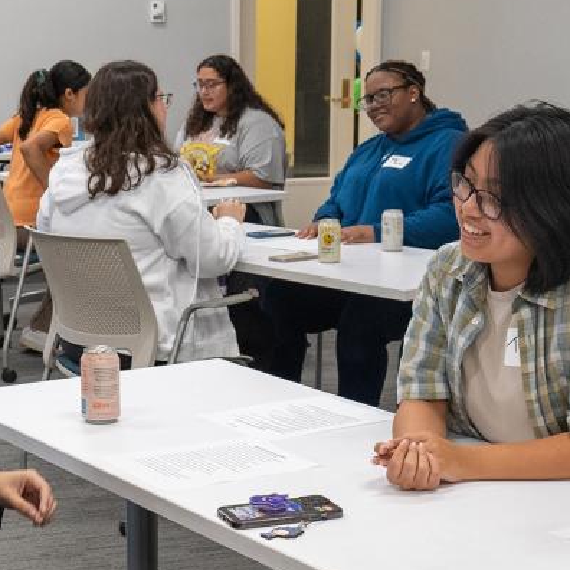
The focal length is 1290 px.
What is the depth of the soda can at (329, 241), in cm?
375.6
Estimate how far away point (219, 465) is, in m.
1.882
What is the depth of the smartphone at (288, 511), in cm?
164.6
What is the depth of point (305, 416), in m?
2.137
